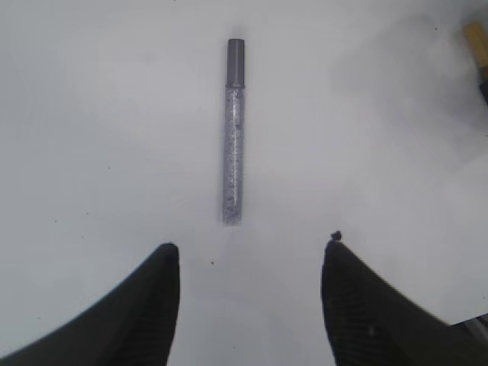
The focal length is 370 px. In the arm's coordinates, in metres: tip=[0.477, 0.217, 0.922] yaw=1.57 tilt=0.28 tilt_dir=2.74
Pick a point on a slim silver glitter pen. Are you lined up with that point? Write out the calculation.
Slim silver glitter pen: at (233, 130)
Going straight down, the gripper lands at: (225, 198)
Error right in the image ≈ 0.005 m
Error up in the image ≈ 0.047 m
Image right, in the arm's axes = (cos(yaw), sin(yaw)) = (cos(1.57), sin(1.57)) = (0.001, 1.000)
Image up, in the arm's axes = (-sin(yaw), cos(yaw)) = (-1.000, 0.001)
Move = error right · image right + error up · image up = 0.005 · (0.001, 1.000) + 0.047 · (-1.000, 0.001) = (-0.047, 0.005) m
New position = tip + move = (0.477, 0.217) + (-0.047, 0.005) = (0.430, 0.222) m
Distance to move = √((-0.047)² + 0.005²) = 0.047 m
Lined up (within 0.02 m)? 0.047 ≥ 0.02, so no
